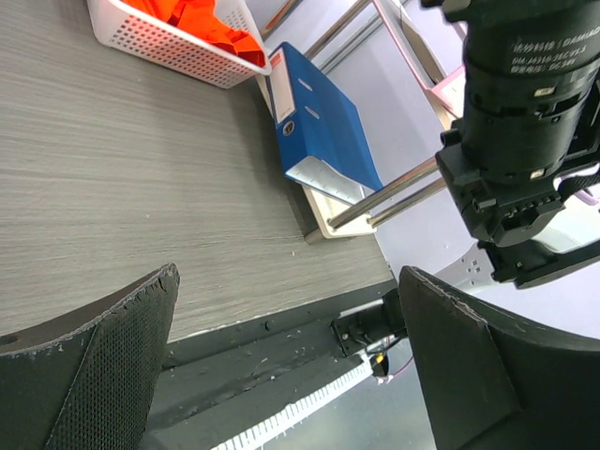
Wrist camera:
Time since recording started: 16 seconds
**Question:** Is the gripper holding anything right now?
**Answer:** No, the gripper's jaws are open and nothing is between them.

**Question:** From the camera, how far is point (102, 362) (mm)?
**Answer:** I'd say 88 millimeters.

**Question:** Tell me the distance from the camera to the blue binder at (322, 131). Give it in mm.
**Answer:** 720 millimeters or so.

**Question:** What depth does the camera see point (543, 419) at (mm)?
**Answer:** That's 66 millimeters.

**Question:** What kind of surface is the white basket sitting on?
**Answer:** A greyish wood-grain tabletop

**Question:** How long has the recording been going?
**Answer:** It has been going for 16 seconds.

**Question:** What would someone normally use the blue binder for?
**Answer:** It is normally used for storing and organising papers.

